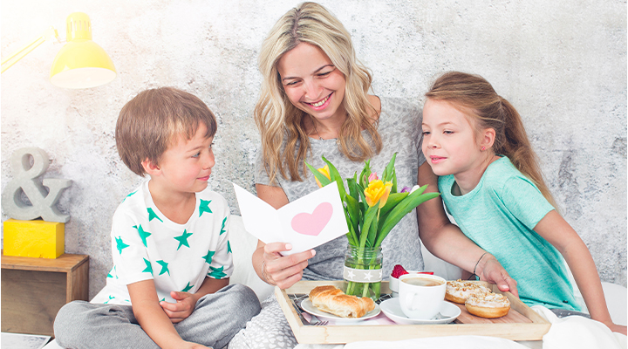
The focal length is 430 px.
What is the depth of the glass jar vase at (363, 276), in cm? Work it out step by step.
Opposite edges: (363, 247), (363, 296)
Actual span ~ 10.7 cm
Span in the image = 296 - 247 = 49 px
Distance from the camera = focal length * actual span / span in the image = 430 * 10.7 / 49 = 93.9 cm
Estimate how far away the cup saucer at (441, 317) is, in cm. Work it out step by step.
Opposite edges: (380, 307), (460, 313)
Actual span ~ 17.0 cm
Span in the image = sqrt((460 - 380)**2 + (313 - 307)**2) = 80 px
Distance from the camera = focal length * actual span / span in the image = 430 * 17.0 / 80 = 91.4 cm
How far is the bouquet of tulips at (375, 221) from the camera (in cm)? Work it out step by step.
Opposite edges: (368, 160), (368, 297)
Actual span ~ 29.7 cm
Span in the image = 297 - 160 = 137 px
Distance from the camera = focal length * actual span / span in the image = 430 * 29.7 / 137 = 93.2 cm
